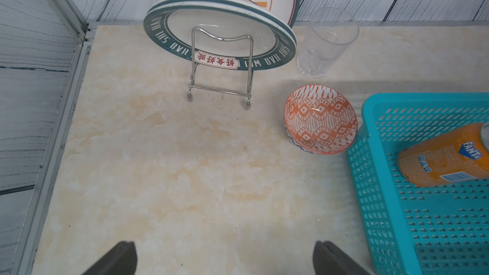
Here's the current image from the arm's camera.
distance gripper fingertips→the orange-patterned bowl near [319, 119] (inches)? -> 12.7 inches
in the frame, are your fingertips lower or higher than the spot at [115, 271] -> higher
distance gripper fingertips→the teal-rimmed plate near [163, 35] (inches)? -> 10.7 inches
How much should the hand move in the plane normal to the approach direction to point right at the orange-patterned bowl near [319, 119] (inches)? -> 7.2 inches right, then 1.7 inches down
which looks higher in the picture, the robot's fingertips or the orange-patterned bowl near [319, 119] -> the orange-patterned bowl near [319, 119]
